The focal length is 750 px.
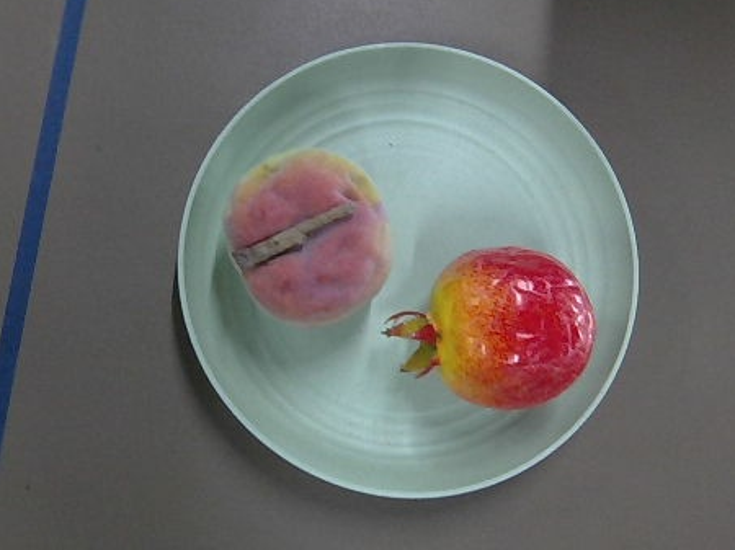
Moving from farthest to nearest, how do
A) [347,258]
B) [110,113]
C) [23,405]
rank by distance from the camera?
[110,113]
[23,405]
[347,258]

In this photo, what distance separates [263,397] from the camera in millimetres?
362

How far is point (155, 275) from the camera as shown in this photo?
379 millimetres

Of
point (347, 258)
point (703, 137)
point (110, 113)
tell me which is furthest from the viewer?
point (703, 137)

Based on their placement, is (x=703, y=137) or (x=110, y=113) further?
(x=703, y=137)

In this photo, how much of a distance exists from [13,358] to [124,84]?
0.151 m

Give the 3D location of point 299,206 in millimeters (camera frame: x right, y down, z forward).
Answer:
(-29, -30, 327)

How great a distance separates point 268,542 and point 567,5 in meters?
0.333

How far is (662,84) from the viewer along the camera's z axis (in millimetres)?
435

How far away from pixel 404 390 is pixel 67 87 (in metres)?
0.233

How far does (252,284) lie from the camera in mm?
335

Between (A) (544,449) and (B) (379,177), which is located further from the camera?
(B) (379,177)

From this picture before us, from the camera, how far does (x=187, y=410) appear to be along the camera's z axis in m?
0.371

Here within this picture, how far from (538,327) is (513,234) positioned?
8.2cm

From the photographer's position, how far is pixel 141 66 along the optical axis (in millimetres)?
395

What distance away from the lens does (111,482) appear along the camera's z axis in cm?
36.1

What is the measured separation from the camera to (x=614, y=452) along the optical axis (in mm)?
399

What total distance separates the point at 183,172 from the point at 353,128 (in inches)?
3.60

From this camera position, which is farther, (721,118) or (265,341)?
(721,118)

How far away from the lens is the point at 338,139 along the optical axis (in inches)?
15.67

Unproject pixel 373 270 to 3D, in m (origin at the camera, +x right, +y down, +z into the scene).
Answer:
(0.002, -0.002, 0.337)

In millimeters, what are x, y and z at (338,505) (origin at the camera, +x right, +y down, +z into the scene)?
(-14, 116, 375)

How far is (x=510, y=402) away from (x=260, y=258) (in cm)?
13.1
